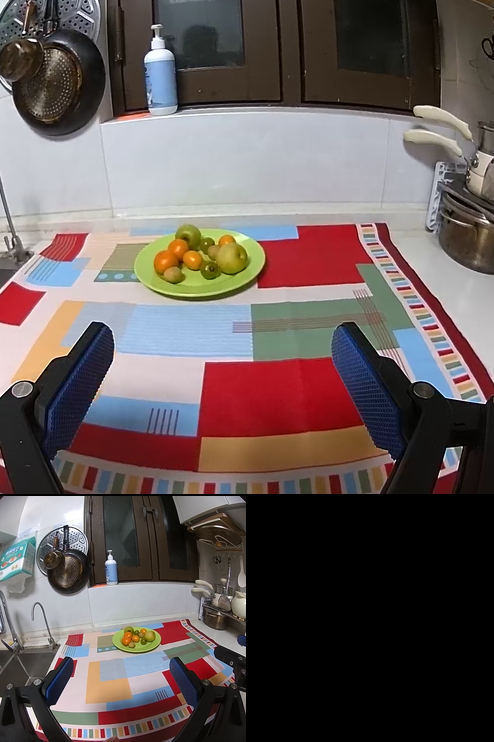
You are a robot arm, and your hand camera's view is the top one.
How much is the width of the yellow-green pear at column 233, row 257? Tell me briefly.
4.7 centimetres wide.
From the camera, how far is the green apple at column 187, row 235? Tell me briefly.
Maybe 55.3 centimetres.
